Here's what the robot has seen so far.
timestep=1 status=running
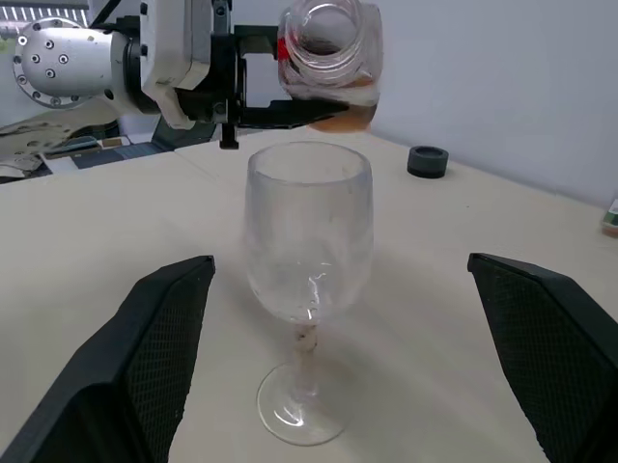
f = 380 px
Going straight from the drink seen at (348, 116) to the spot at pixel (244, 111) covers sixty-one millimetres.
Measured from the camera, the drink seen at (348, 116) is two hundred twenty millimetres away.
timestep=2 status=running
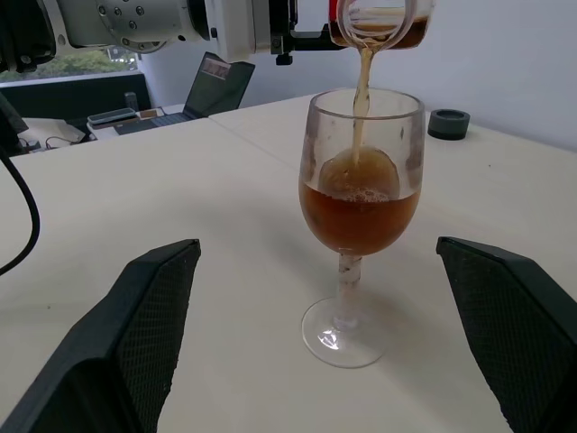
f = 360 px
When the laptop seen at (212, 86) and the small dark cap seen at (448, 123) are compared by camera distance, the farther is the laptop.
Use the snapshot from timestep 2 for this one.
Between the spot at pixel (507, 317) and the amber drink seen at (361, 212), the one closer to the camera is the spot at pixel (507, 317).
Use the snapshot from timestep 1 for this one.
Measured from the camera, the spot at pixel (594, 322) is sixty-five millimetres away.
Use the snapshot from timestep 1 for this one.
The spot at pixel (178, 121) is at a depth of two hundred twenty-eight millimetres.
